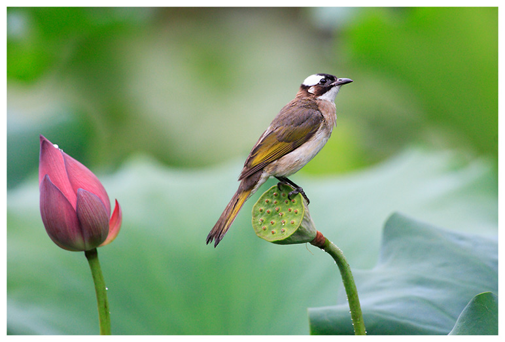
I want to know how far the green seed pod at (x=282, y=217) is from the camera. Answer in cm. 63.1 centimeters
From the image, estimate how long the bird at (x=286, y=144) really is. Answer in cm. 19.1 centimeters
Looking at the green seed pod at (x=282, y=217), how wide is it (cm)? 5.6 centimeters
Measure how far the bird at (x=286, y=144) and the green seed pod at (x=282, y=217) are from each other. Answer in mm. 85 millimeters
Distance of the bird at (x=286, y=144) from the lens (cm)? 68.9 centimeters
